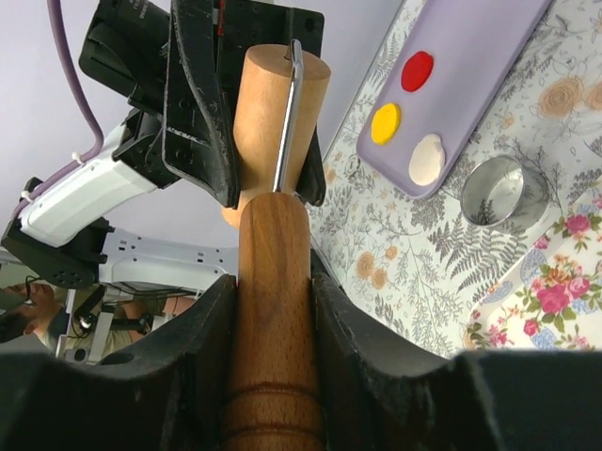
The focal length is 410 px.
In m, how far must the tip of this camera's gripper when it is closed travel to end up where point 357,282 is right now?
0.47

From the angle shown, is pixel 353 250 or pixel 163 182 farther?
pixel 353 250

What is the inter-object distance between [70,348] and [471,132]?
0.89 metres

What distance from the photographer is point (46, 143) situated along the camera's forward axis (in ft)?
2.35

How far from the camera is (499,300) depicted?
39.1 cm

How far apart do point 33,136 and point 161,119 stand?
1.720 feet

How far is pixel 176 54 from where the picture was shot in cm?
22.8

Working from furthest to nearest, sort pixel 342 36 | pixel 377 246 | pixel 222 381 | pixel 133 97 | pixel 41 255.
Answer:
pixel 342 36, pixel 377 246, pixel 41 255, pixel 133 97, pixel 222 381

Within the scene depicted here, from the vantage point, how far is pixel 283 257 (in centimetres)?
13.1

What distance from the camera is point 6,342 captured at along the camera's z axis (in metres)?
0.82

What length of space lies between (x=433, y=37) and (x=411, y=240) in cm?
29.4

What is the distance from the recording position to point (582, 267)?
337mm

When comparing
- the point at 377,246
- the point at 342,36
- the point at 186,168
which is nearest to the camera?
the point at 186,168

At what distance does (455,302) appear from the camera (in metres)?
0.43

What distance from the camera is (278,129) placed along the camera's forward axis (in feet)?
0.61

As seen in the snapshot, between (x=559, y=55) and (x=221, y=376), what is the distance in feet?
1.50

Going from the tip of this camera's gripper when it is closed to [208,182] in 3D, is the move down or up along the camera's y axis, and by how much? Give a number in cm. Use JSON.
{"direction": "up", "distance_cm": 4.3}

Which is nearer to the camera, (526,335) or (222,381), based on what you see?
(222,381)

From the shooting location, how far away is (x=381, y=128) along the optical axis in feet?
2.07

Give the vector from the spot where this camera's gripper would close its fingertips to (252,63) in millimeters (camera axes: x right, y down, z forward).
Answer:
(-12, -93, 33)

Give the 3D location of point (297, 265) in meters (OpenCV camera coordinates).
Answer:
(-0.001, 0.013, 0.132)

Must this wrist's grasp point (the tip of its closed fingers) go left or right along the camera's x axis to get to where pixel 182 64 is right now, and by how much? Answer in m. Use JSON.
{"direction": "left", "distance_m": 0.058}

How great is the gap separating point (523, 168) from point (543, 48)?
0.14m

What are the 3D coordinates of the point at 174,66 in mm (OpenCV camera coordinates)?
(-73, -91, 229)

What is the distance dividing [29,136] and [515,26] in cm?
76.8

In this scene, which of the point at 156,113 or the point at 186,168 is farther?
the point at 156,113

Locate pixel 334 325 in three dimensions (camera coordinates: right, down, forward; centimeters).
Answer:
(0.7, 2.3, 9.4)
